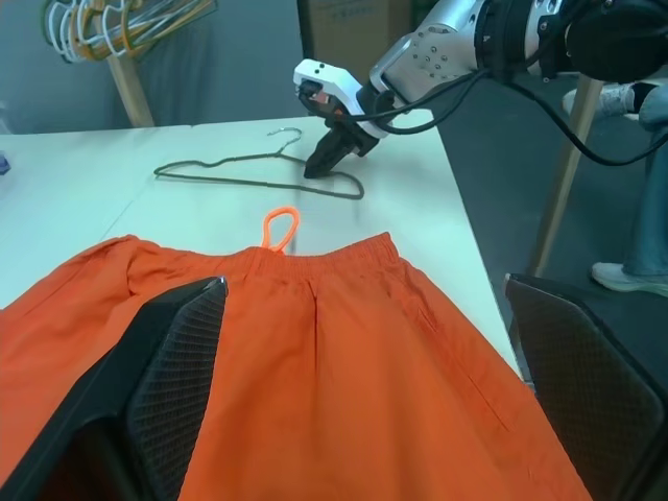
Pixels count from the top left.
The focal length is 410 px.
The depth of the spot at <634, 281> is 127.3 centimeters.
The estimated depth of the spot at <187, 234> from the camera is 42.9 centimeters.
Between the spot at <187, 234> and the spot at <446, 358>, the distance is 29.2 centimeters.
